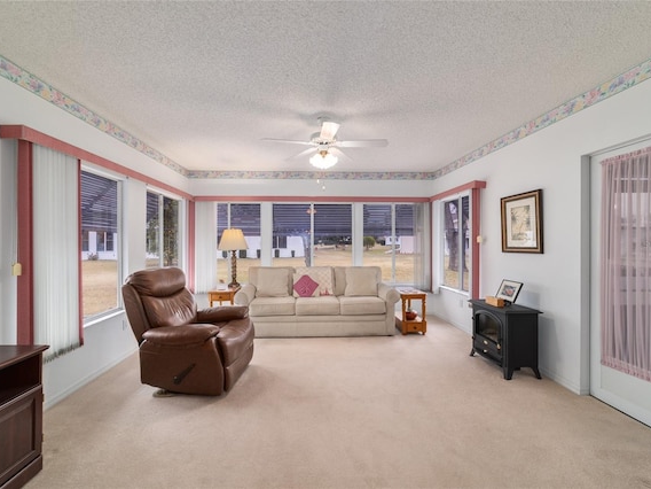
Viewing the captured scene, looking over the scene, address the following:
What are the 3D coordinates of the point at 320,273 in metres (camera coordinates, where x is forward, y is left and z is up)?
(5.15, 0.09, -0.46)

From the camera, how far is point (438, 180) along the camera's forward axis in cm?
576

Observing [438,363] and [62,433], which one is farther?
[438,363]

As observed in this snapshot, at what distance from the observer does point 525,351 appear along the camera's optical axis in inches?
125

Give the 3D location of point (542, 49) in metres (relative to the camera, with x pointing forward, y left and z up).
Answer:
(2.14, -1.40, 1.25)

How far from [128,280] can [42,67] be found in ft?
5.61

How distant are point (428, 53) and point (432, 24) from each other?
0.29 meters

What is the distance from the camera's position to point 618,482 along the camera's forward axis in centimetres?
183

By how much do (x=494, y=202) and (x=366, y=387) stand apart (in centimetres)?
279

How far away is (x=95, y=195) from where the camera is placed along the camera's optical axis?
3376mm

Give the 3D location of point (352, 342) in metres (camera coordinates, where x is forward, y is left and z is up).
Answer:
(4.30, -0.35, -1.29)

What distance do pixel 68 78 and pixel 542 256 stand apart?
4456mm

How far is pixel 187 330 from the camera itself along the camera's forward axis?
2670mm

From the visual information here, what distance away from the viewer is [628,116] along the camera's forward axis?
8.06ft

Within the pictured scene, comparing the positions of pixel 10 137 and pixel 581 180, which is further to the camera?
pixel 581 180

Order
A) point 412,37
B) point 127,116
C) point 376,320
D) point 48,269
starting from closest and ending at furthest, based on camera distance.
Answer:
1. point 412,37
2. point 48,269
3. point 127,116
4. point 376,320

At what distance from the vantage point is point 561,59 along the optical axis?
2265 mm

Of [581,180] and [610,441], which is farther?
[581,180]

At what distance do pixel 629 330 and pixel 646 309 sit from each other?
0.73 feet

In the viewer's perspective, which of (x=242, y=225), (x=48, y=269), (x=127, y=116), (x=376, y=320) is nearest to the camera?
(x=48, y=269)

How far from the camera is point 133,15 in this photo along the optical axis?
177 cm

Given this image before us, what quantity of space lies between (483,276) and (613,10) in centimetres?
316

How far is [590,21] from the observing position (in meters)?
1.89
